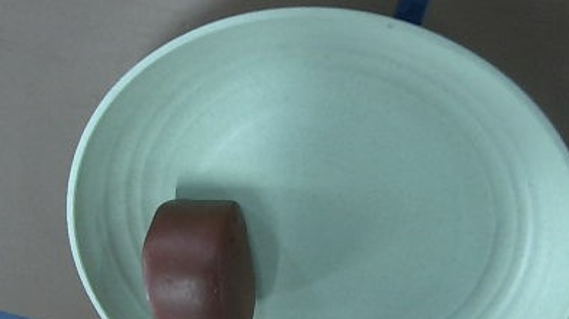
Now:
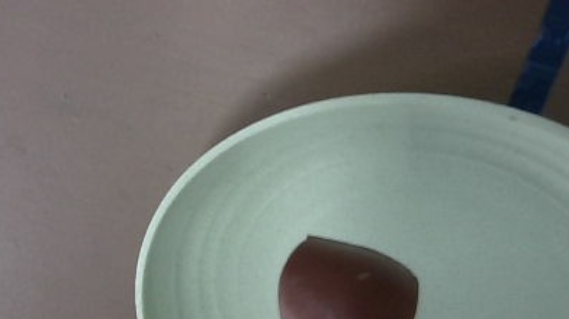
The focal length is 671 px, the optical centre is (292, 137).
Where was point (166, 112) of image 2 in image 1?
[94, 44]
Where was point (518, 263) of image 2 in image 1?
[405, 169]
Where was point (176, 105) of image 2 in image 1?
[104, 37]
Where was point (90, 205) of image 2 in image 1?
[23, 138]
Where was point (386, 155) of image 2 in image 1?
[291, 76]
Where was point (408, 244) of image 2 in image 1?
[312, 158]
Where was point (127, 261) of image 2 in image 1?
[58, 192]
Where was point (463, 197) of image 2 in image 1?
[357, 112]
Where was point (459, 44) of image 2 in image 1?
out of view
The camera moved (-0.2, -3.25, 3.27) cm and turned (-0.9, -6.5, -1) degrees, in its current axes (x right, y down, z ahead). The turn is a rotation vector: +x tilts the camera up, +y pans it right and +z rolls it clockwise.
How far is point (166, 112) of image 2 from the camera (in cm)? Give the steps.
Same point in image 1: (94, 44)
Lens distortion: small
Without the rotation = (94, 44) rotated by (0.9, 6.5, 1) degrees = (176, 33)
Shift in y = 33 − 112 = -79 px
Pixels from centre = 33 − 137 = -104 px
Depth = (focal length × move down − pixels from centre × move ahead) / shift = (671 × (-3.25) − (-104) × 3.27) / (-79) = (-2180.75 − (-340.08)) / (-79) = -1840.67 / (-79) = 23.3 cm
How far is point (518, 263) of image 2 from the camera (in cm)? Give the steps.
Same point in image 1: (405, 169)
Lens distortion: small
Without the rotation = (405, 169) rotated by (0.9, 6.5, 1) degrees = (485, 162)
Shift in y = 162 − 263 = -101 px
Pixels from centre = 162 − 137 = 25 px
Depth = (focal length × move down − pixels from centre × move ahead) / shift = (671 × (-3.25) − 25 × 3.27) / (-101) = (-2180.75 − 81.75) / (-101) = -2262.5 / (-101) = 22.4 cm
